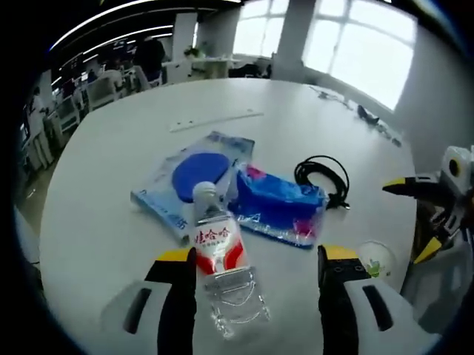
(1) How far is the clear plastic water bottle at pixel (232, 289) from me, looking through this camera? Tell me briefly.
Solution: The clear plastic water bottle at pixel (232, 289) sits about 10.6 cm away.
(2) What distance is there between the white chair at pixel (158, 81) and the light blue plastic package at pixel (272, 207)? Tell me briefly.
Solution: I'd say 255.5 cm.
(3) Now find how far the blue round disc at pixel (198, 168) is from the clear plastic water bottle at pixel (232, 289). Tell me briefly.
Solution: Roughly 19.0 cm.
